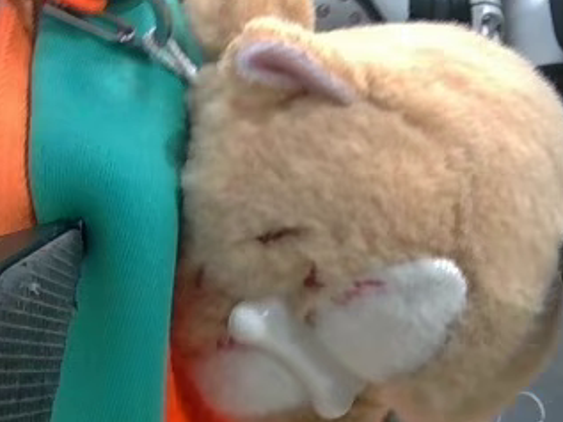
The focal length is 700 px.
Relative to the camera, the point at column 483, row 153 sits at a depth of 10.2 centimetres.
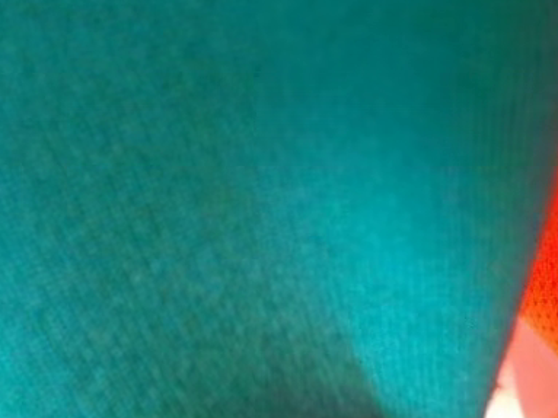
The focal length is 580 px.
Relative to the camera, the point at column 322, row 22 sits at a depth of 5.8 centimetres.
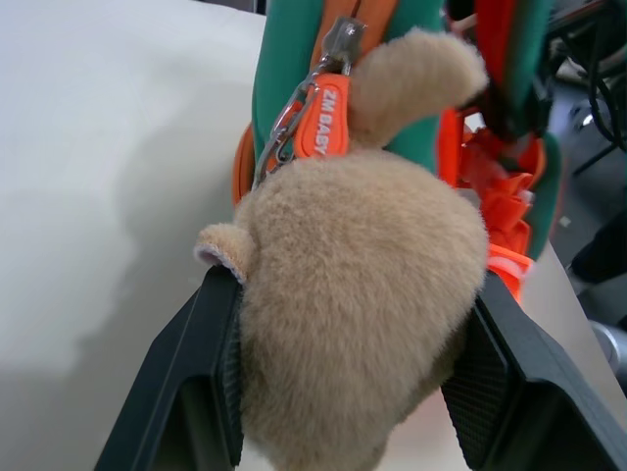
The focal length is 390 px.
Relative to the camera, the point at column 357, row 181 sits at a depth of 7.6 centimetres.
